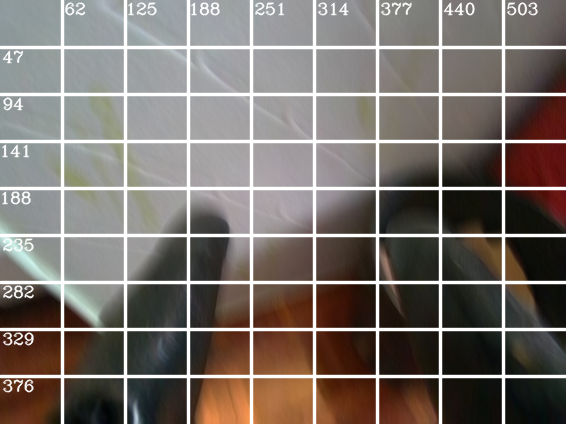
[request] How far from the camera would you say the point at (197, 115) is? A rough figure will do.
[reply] Roughly 29 centimeters from the viewpoint.
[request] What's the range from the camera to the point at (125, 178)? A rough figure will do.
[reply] About 31 centimeters.
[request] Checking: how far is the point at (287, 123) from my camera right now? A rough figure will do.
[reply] Looks like 33 centimeters.
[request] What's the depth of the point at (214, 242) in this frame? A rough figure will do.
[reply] 8 centimeters or so.
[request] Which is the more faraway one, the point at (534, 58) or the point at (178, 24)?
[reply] The point at (534, 58).
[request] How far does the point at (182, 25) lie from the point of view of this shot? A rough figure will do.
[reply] The point at (182, 25) sits about 23 centimeters away.
